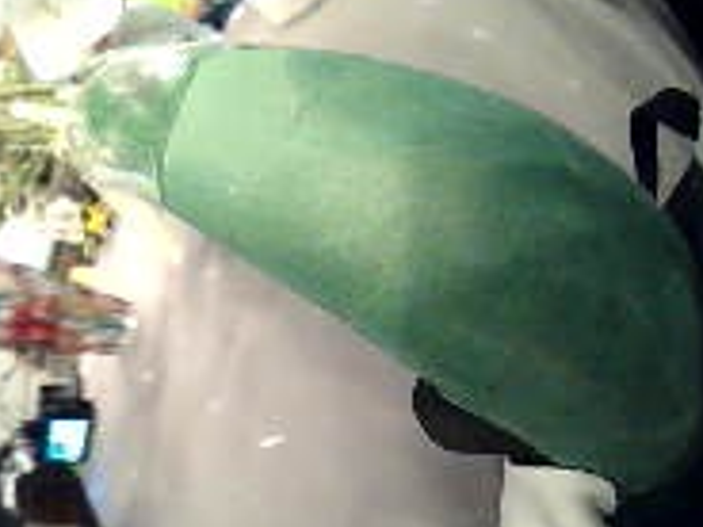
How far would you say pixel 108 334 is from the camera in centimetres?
28.6

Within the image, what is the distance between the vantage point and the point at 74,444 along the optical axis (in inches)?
12.06

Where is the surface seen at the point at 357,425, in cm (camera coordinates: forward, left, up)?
(12.7, -0.7, -7.4)

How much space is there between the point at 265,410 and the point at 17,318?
31.6 cm

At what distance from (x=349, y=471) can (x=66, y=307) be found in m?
0.363

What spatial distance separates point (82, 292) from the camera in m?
0.269

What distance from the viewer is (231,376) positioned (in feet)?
0.595

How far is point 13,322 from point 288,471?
344mm

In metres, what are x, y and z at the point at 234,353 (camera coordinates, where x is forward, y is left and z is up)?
(0.187, 0.079, -0.062)

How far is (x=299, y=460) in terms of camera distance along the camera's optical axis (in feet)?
0.438

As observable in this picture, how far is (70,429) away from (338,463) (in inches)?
21.35

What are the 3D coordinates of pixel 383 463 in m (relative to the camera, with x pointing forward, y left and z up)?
(0.115, -0.020, -0.085)

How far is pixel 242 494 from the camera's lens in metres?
0.140

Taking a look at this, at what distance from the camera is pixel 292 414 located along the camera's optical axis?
0.146 m

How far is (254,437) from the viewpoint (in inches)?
6.00

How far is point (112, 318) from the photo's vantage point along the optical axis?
0.295 meters
